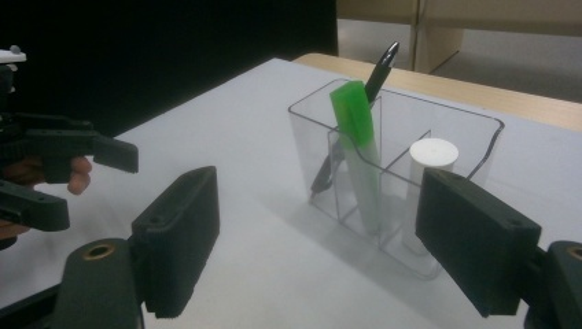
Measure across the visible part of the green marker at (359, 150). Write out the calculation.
Real span ≈ 11.0 cm
Edge pixels: (345, 82), (377, 231)
Span in the image = √((377 − 345)² + (231 − 82)²) = 152 px
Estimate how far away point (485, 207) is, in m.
0.072
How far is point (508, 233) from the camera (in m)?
0.064
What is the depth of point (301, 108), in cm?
23.6
